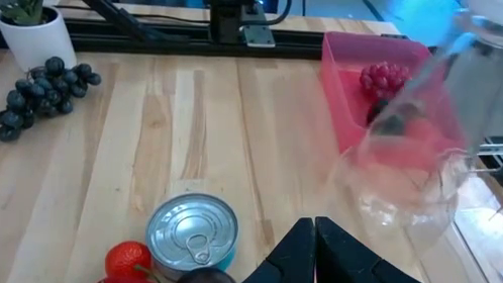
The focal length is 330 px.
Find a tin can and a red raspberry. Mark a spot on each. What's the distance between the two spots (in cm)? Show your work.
Tin can: at (193, 228), depth ≈ 31.8 cm
Red raspberry: at (384, 76), depth ≈ 52.4 cm
Offset in the image plane ≈ 32.3 cm
Depth offset = 52.4 − 31.8 = 20.6 cm
Distance = √(offset in the image plane² + depth offset²) = √(32.3² + 20.6²) = 38.3 cm
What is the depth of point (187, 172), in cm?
39.9
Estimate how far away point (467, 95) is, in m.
0.148
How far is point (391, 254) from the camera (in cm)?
36.6
